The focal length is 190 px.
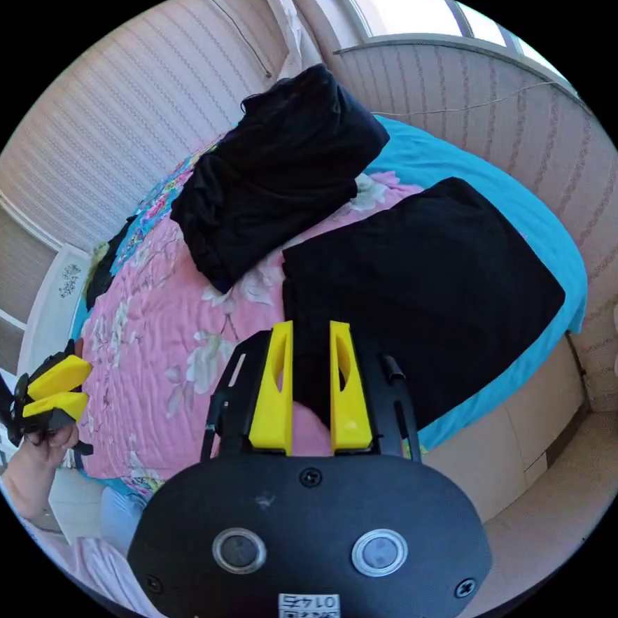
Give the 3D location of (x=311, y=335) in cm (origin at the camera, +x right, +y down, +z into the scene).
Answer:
(0.4, 3.5, 25.3)

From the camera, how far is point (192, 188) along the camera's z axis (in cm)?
29.5

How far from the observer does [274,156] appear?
0.246 meters

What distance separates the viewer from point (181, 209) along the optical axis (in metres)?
0.321

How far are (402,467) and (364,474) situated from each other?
0.46 inches

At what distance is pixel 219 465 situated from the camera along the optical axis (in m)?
0.042

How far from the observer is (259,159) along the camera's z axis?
25.3 cm

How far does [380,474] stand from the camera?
4.0 centimetres

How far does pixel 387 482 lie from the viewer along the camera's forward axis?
1.47 inches

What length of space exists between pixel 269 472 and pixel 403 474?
38 millimetres

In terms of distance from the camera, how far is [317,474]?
0.042 meters

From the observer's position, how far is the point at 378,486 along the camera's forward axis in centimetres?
3.7

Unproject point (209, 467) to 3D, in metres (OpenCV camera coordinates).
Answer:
(-0.030, 0.046, 0.041)

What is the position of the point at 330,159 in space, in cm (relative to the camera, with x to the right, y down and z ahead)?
(3.2, -23.0, 25.3)
